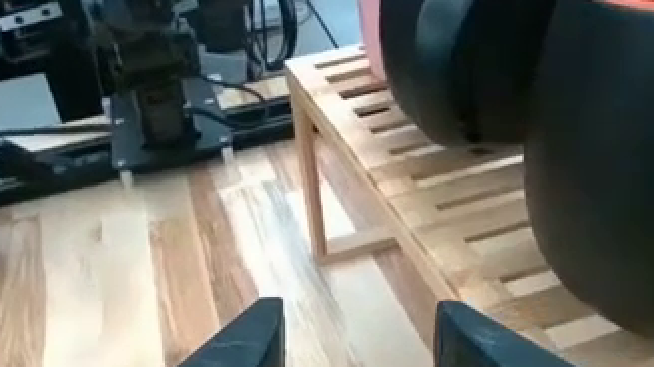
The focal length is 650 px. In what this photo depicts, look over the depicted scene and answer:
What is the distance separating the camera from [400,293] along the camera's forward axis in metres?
0.497

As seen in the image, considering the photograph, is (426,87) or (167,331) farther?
(167,331)

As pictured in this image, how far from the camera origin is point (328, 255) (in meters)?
0.541

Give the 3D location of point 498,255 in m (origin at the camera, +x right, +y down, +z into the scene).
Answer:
(0.065, 0.028, 0.253)

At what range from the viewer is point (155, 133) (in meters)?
0.701

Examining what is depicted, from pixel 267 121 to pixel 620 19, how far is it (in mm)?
608

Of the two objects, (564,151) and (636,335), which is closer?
(564,151)

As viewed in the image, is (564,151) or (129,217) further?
(129,217)

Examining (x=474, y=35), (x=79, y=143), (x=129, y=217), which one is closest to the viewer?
(x=474, y=35)

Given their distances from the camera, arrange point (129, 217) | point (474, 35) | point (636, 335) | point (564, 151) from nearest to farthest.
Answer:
point (564, 151)
point (636, 335)
point (474, 35)
point (129, 217)

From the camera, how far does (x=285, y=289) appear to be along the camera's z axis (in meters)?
0.516

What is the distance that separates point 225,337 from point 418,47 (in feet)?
0.668

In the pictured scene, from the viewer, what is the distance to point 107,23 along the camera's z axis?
43.4cm

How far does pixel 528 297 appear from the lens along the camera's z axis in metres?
0.231

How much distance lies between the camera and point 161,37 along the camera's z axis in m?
0.646

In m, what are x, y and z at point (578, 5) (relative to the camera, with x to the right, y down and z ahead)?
(0.065, -0.046, 0.174)

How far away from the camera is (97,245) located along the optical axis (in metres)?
0.597

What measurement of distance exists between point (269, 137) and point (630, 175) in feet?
1.940

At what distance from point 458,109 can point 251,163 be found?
1.452 feet

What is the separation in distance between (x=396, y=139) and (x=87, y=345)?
11.64 inches

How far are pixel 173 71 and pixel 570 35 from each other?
0.546 meters

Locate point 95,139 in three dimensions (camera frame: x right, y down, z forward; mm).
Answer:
(-273, -52, 761)

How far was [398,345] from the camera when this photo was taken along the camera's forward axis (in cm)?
45.2
